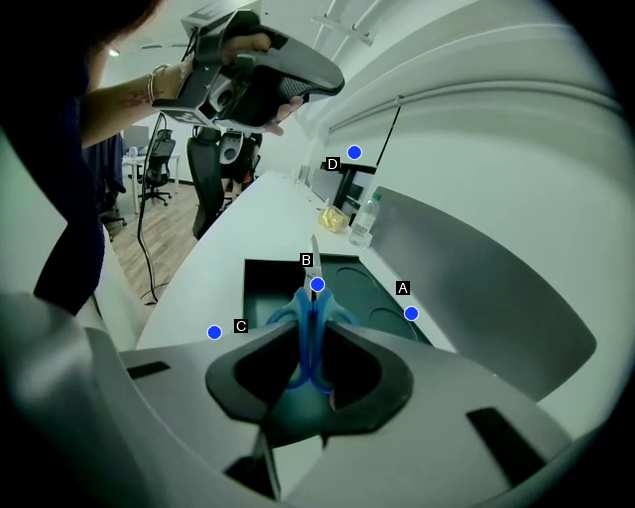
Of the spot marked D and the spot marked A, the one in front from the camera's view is the spot marked A.
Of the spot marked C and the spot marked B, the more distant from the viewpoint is the spot marked C.
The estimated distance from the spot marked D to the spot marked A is 65.3 inches.
